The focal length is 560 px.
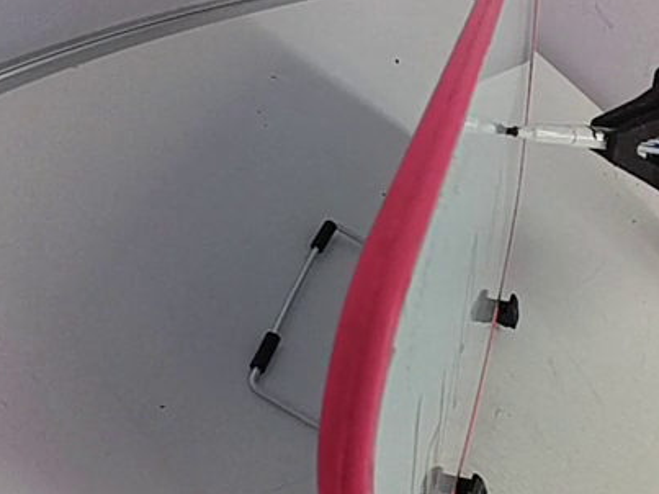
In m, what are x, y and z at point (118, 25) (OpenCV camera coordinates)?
(-0.218, -0.225, 0.513)

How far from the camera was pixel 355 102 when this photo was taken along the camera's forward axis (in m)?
0.552

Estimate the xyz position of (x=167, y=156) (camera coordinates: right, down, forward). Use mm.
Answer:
(-130, -72, 429)

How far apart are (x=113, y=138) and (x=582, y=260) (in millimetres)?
460

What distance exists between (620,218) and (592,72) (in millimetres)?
307

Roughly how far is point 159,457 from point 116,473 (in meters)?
0.027

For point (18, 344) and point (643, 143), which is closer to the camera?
point (643, 143)

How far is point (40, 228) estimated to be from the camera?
355mm

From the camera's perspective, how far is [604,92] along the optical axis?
2.586ft

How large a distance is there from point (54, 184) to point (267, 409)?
0.225m

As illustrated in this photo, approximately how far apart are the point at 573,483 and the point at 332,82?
1.438 ft

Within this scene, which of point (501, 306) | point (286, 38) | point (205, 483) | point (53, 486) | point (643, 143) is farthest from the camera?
point (286, 38)

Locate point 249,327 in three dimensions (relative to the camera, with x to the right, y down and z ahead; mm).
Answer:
(-54, 54, 370)

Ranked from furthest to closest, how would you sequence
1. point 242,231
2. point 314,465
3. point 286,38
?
point 286,38
point 242,231
point 314,465

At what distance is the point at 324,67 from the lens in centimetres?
56.9

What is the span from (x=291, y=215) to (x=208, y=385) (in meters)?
0.158

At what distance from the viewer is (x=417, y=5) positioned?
2.440ft

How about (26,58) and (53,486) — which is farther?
(26,58)

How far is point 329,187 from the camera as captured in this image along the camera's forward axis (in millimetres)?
470

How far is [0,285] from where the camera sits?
0.321 metres

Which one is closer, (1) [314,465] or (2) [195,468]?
(2) [195,468]

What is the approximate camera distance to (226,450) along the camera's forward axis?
12.43 inches

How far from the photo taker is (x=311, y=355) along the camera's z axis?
14.70 inches
